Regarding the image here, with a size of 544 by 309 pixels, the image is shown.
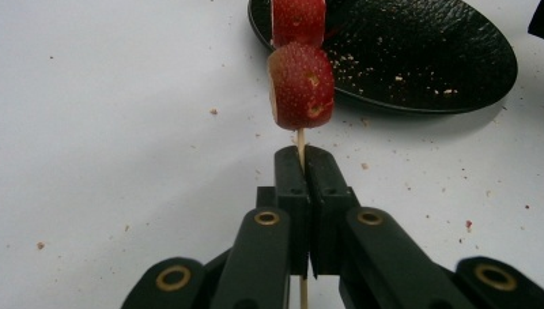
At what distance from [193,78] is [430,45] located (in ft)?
0.64

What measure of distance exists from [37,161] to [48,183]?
1.6cm

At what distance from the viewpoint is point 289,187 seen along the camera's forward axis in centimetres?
8.2

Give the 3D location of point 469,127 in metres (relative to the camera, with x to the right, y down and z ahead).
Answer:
(0.136, -0.019, 0.202)

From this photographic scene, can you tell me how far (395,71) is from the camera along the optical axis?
8.52 inches

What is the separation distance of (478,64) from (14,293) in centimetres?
30.6

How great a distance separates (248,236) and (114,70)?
0.18 metres

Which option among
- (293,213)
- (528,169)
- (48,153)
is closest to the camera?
(293,213)

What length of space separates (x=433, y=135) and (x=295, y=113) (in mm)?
143

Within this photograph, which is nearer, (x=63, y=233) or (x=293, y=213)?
(x=293, y=213)

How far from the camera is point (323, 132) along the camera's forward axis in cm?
18.4

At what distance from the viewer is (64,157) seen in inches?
6.06

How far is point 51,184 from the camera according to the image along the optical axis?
14.4cm

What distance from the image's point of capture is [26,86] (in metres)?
0.18

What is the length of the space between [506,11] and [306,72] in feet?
1.22

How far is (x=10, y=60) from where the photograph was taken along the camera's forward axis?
0.19m

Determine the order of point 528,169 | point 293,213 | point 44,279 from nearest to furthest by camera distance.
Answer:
point 293,213
point 44,279
point 528,169

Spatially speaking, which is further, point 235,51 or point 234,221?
point 235,51

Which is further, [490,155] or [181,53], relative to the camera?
[181,53]

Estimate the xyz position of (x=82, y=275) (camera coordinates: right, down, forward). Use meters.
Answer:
(-0.079, 0.050, 0.121)

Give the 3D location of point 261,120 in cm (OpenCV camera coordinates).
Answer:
(-0.6, -2.1, 18.5)

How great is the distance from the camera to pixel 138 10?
24.7 centimetres

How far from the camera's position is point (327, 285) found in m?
0.12
